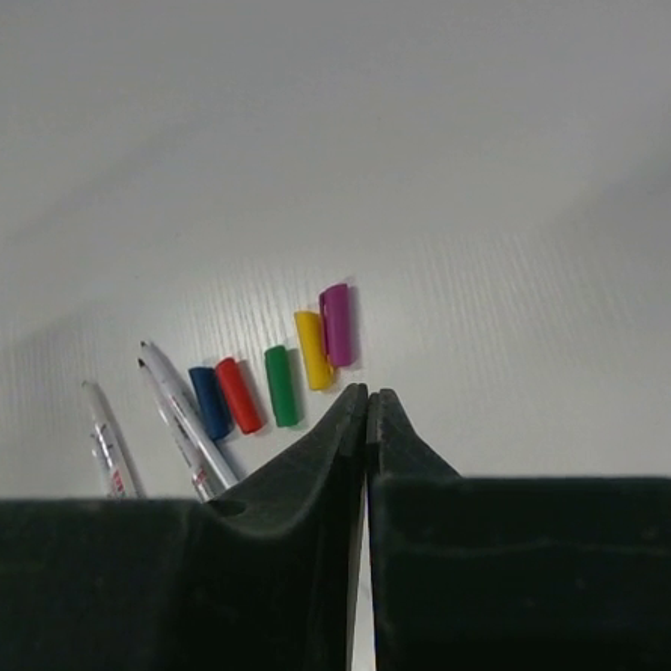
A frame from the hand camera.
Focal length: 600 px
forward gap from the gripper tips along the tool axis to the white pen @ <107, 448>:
81 millimetres.
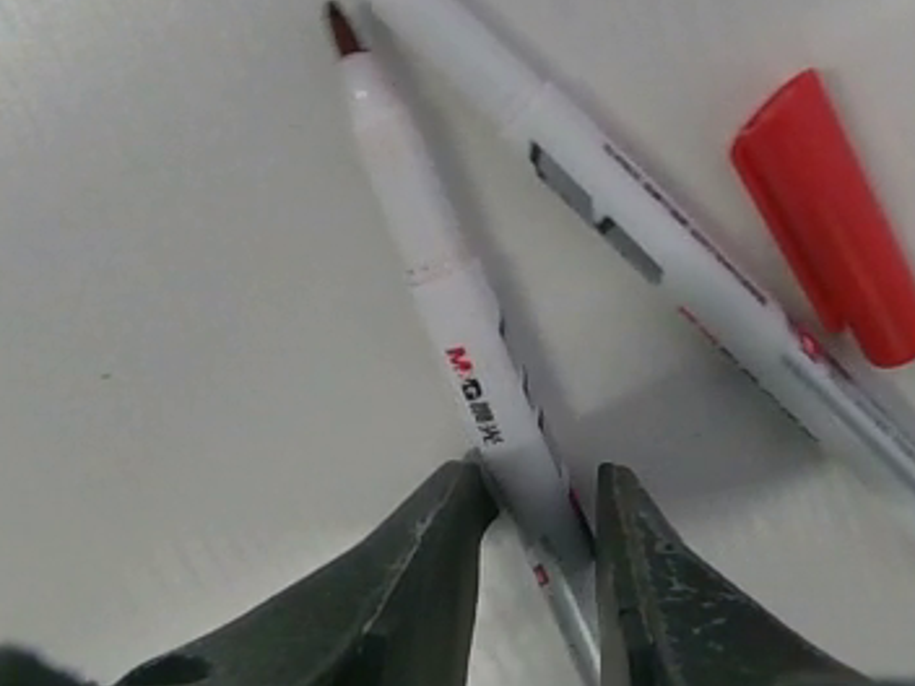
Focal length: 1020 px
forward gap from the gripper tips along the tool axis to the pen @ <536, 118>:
27 millimetres.
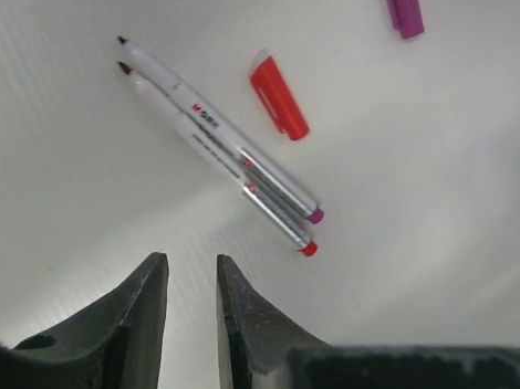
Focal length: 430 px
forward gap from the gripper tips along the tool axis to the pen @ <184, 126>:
80 millimetres.
